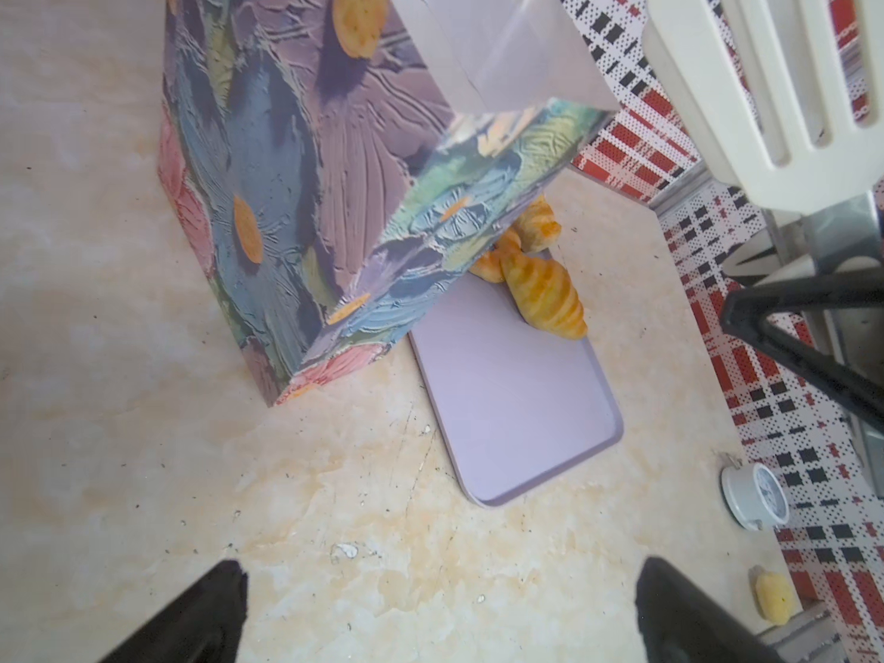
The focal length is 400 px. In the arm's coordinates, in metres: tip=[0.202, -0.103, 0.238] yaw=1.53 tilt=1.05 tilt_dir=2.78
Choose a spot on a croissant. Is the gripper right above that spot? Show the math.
Croissant: pixel (541, 287)
Going straight down, the gripper lands at: (269, 589)
Error right in the picture ≈ 0.233 m
Error up in the picture ≈ 0.284 m
Picture right, in the arm's axes = (cos(yaw), sin(yaw)) = (cos(1.53), sin(1.53)) = (0.041, 0.999)
Picture up, in the arm's axes = (-sin(yaw), cos(yaw)) = (-0.999, 0.041)
Move = error right × picture right + error up × picture up = 0.233 × (0.041, 0.999) + 0.284 × (-0.999, 0.041) = (-0.274, 0.244) m
Goal = tip + move = (0.202, -0.103) + (-0.274, 0.244) = (-0.072, 0.141) m
Distance to move = √((-0.274)² + 0.244²) = 0.367 m
Lined up (within 0.02 m)? 0.367 ≥ 0.02, so no
